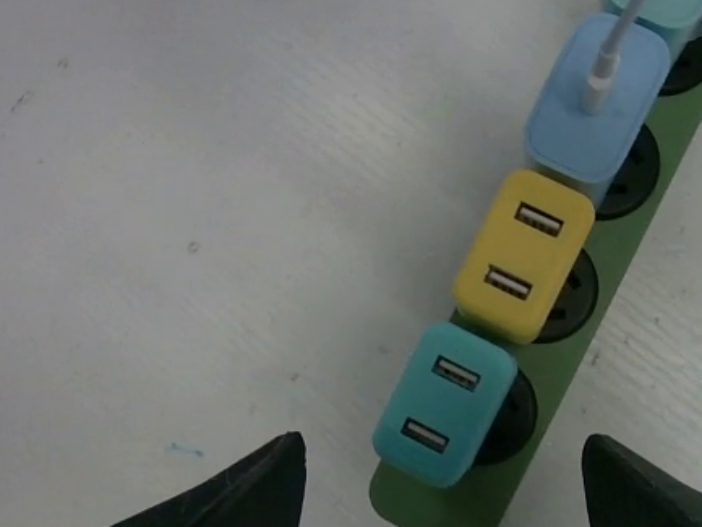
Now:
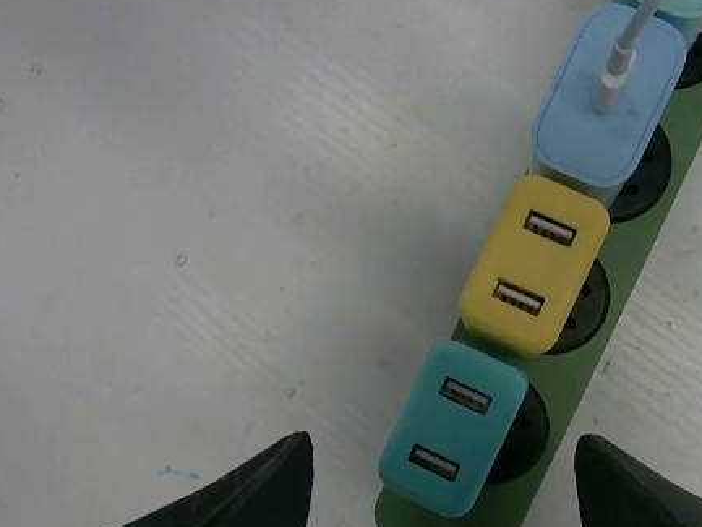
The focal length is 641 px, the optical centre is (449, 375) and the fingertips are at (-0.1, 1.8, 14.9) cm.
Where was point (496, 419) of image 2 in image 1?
[485, 396]
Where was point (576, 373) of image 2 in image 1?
[564, 363]
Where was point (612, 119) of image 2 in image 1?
[599, 119]
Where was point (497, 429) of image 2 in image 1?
[485, 407]
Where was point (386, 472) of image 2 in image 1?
[380, 444]
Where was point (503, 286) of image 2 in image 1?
[494, 272]
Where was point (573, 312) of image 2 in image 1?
[559, 300]
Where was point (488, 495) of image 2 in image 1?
[478, 474]
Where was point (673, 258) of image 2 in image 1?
[662, 257]
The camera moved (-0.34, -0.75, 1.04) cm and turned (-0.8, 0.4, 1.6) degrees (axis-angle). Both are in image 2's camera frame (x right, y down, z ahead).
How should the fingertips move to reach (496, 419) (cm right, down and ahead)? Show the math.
In image 1: (485, 396)
Lens distortion: small
Without the rotation = (485, 396) rotated by (0.8, -0.4, -1.6) degrees = (481, 386)
Shift in y = 386 - 419 = -33 px
Pixels from centre = 386 - 375 = 11 px
Depth = (focal length * move down - pixels from centre * move ahead) / shift = (641 * (-0.75) - 11 * 1.04) / (-33) = (-480.75 - 11.44) / (-33) = -492.19 / (-33) = 14.9 cm
Right of the camera = (x - centre x) * depth / focal length = (496 - 449) * 14.9 / 641 = 1.1 cm
Down from the camera = (y - centre y) * depth / focal length = (419 - 375) * 14.9 / 641 = 1.0 cm
From the fingertips = (right, down, depth) - fingertips = (1.1, 1.0, 14.9) - (-0.1, 1.8, 14.9) = (1.2, -0.8, 0.0) cm
Between the fingers? maybe
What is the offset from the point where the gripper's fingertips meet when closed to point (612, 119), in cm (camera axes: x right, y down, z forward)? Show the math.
In image 1: (599, 119)
Lens distortion: small
Without the rotation = (599, 119) rotated by (0.8, -0.4, -1.6) degrees = (588, 105)
Shift in x = 588 - 612 = -24 px
Pixels from centre = 588 - 449 = 139 px
Depth = (focal length * move right - pixels from centre * move ahead) / shift = (641 * (-0.34) - 139 * 1.04) / (-24) = (-217.94 - 144.56) / (-24) = -362.5 / (-24) = 15.1 cm
Right of the camera = (x - centre x) * depth / focal length = (612 - 449) * 15.1 / 641 = 3.8 cm
Down from the camera = (y - centre y) * depth / focal length = (119 - 375) * 15.1 / 641 = -6.0 cm
From the fingertips = (right, down, depth) - fingertips = (3.8, -6.0, 15.1) - (-0.1, 1.8, 14.9) = (3.9, -7.8, 0.2) cm
Between the fingers? no
